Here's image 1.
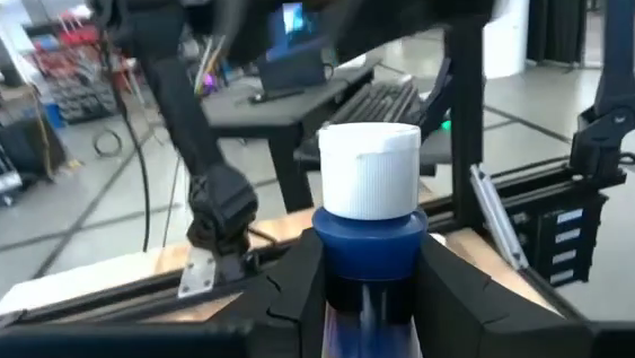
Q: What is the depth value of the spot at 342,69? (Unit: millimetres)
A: Approximately 1086 millimeters.
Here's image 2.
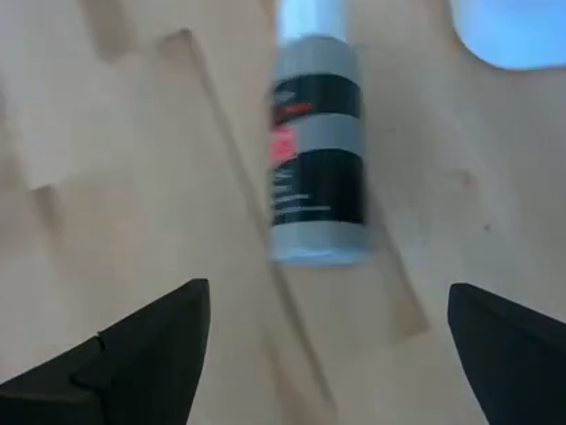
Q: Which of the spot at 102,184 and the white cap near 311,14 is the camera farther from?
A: Farther: the spot at 102,184
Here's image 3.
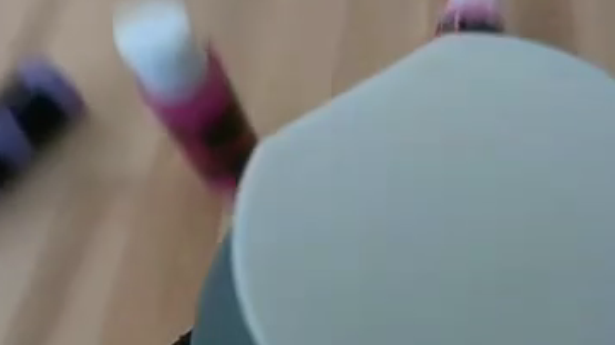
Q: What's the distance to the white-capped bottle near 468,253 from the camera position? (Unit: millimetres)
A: It's about 50 millimeters away.
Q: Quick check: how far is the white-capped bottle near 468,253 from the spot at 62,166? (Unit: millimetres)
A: ~284 millimeters
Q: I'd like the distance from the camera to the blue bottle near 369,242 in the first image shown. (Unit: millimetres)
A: It's 88 millimeters away.
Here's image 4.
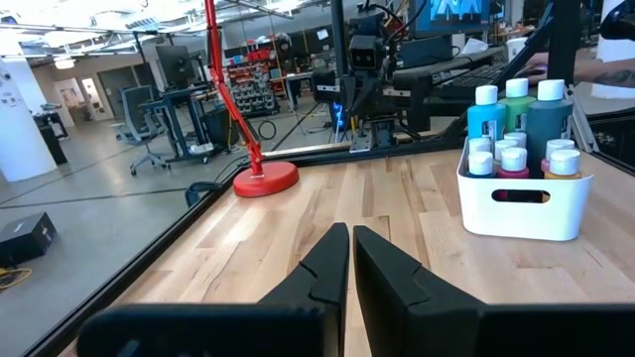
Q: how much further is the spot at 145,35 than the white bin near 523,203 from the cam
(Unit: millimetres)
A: 3536 millimeters.
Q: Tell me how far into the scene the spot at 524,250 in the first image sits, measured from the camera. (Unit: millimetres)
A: The depth is 591 millimeters.
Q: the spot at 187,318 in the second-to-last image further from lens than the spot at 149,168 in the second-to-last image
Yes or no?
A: No
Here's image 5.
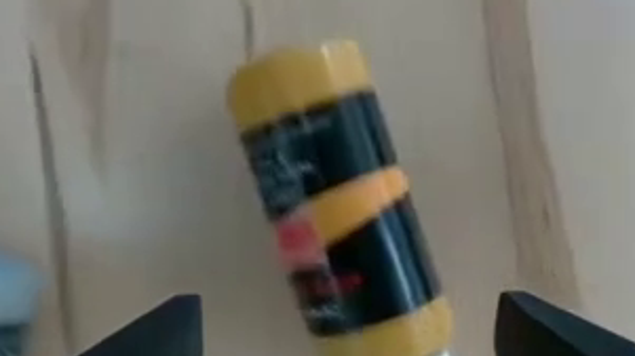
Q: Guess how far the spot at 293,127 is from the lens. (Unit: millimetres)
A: 150 millimeters.
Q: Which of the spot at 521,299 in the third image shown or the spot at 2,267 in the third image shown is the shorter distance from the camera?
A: the spot at 521,299 in the third image shown
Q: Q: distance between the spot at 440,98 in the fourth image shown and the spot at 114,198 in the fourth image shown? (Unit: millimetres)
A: They're about 3140 millimeters apart.
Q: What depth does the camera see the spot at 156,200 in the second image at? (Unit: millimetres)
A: I'd estimate 182 millimeters.
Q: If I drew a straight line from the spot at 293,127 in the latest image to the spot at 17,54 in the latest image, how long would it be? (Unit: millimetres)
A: About 78 millimeters, straight-line.
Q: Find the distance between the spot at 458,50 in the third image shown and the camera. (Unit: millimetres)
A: The depth is 61 millimeters.
